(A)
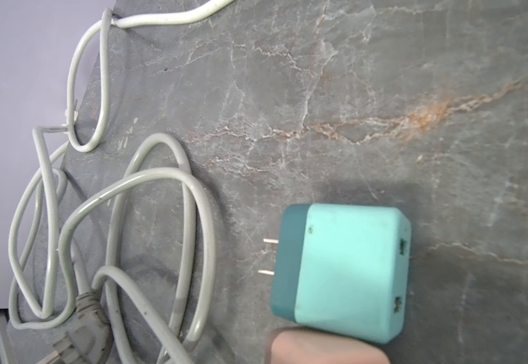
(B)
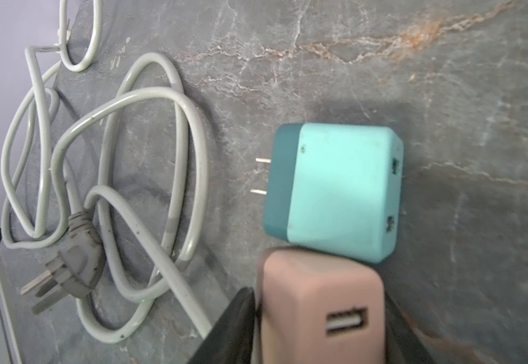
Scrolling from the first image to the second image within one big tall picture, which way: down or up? down
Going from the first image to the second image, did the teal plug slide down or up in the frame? up
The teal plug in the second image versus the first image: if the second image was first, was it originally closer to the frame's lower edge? no
